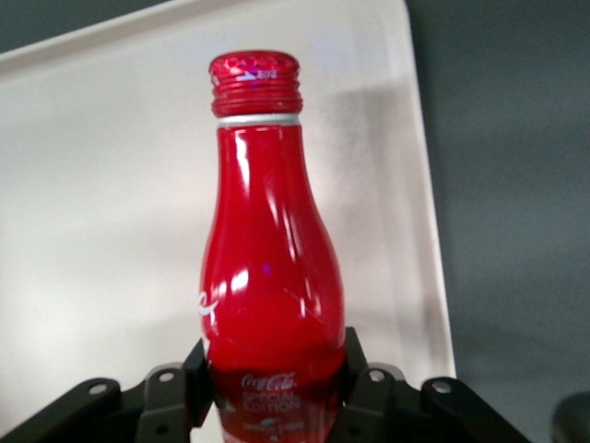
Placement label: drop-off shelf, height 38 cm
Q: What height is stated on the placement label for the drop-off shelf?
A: 38 cm
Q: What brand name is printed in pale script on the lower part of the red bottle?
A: The brand name printed on the bottle is Coca-Cola.
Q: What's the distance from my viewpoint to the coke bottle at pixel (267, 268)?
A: 10.7 centimetres
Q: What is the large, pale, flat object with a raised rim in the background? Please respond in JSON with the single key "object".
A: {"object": "tray"}
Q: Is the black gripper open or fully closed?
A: The gripper is not fully closed, as its jaws are spread apart on either side of a bottle.
